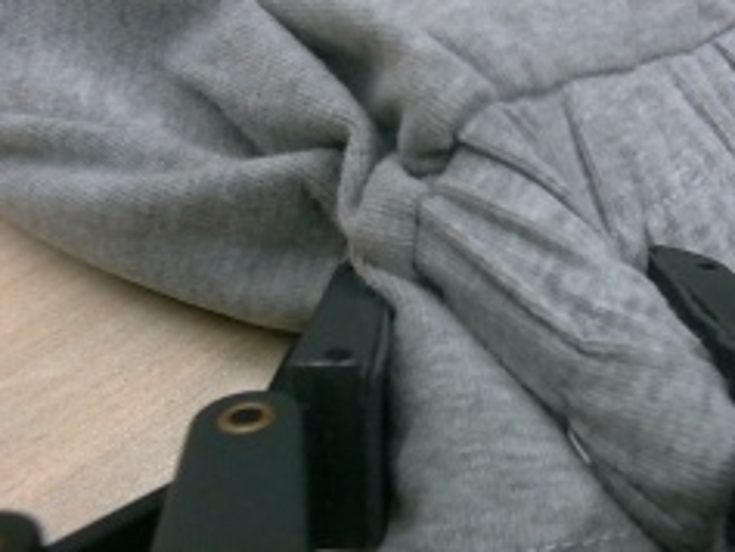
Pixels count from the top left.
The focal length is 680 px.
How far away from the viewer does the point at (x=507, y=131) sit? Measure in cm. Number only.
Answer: 9.1
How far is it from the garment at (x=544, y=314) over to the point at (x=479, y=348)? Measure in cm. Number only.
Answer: 1.0
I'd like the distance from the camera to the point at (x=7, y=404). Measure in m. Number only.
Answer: 0.107
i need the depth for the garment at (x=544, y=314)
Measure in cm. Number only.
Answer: 7.8
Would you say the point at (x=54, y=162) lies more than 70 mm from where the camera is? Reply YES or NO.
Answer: YES
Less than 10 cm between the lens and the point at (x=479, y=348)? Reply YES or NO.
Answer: YES
